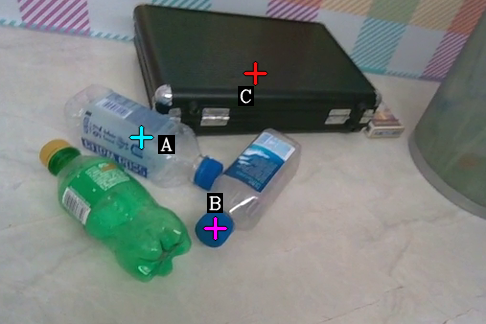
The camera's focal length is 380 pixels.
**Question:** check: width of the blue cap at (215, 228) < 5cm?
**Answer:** yes

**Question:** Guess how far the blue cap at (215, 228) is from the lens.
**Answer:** 33.0cm

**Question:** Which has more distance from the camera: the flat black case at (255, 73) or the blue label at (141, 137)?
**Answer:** the flat black case

